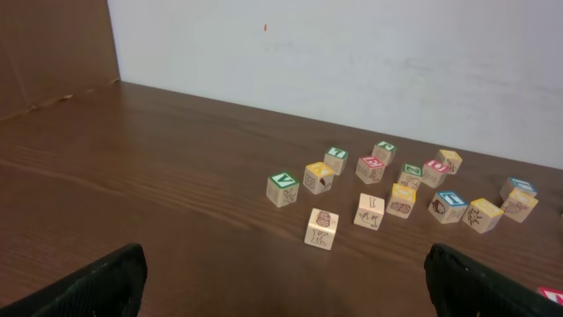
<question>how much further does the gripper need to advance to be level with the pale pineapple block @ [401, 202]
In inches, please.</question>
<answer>9in</answer>
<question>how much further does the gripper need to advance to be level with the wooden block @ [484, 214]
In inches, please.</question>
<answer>9in</answer>
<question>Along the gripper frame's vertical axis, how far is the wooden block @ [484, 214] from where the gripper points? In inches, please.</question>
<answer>down: 6in</answer>
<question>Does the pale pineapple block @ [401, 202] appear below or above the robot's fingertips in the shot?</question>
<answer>above</answer>
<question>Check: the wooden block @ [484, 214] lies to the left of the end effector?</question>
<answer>no</answer>
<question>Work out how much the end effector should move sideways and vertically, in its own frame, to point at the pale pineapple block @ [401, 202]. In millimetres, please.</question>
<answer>right: 152mm / down: 140mm</answer>
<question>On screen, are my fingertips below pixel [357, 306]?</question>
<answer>no</answer>
